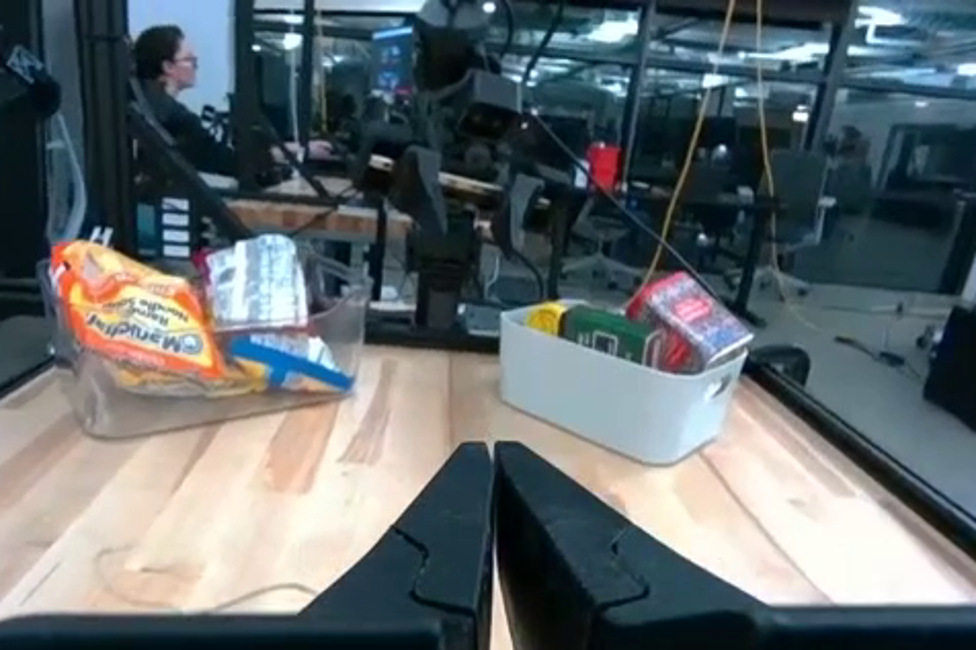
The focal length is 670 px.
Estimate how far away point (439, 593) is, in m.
0.061
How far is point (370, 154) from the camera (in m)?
0.542
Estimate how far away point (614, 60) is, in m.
4.220
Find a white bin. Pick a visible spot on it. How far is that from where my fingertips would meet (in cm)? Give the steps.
Where the fingertips would meet: pixel (508, 480), depth ≈ 10.9 cm
White bin: pixel (653, 413), depth ≈ 52.2 cm
Ahead = object depth - fingertip depth = 52.2 - 10.9 = 41.3 cm
Right of the fingertips ≈ 15.3 cm
Down from the fingertips ≈ 1.8 cm
Straight-line distance = √(ahead² + right² + down²) = √(41.3² + 15.3² + 1.8²) = 44.1 cm
